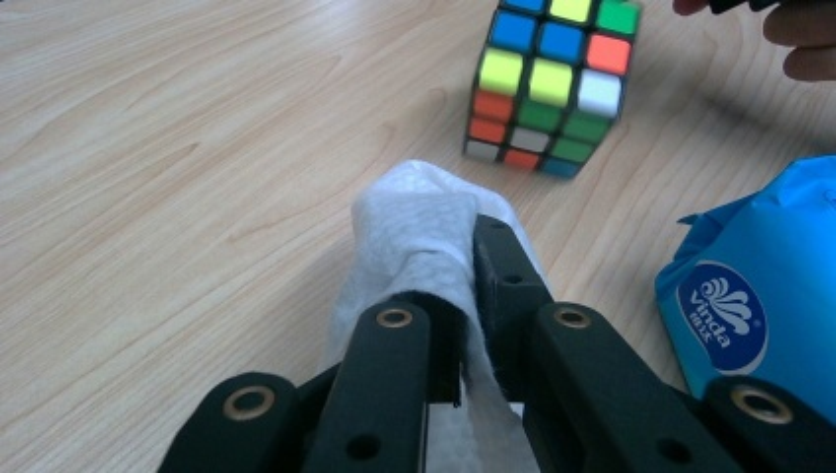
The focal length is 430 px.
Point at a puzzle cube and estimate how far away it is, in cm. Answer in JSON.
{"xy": [553, 69], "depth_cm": 16.9}
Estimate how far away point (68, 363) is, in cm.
14.4
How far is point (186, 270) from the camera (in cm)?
16.7
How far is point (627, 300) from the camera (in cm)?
17.1
